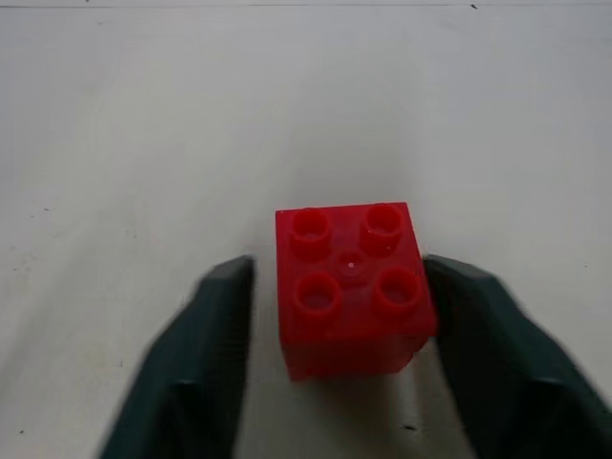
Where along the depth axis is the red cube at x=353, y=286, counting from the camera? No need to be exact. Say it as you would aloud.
Eight centimetres.

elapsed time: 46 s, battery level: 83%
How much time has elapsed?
46 seconds

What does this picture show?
A red toy building block sits on a pale surface between two dark, blurry gripper fingers.

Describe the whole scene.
The camera looks down at a plain, whitish surface with a few small dark specks on it. A single red block with studs on top stands near the middle, and two dark, out-of-focus gripper fingers reach in from the bottom edge on either side of it.

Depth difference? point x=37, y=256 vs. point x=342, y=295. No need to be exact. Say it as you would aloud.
Four centimetres.

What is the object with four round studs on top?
It is a toy building block.

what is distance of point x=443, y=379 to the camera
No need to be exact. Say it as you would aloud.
Nine centimetres.

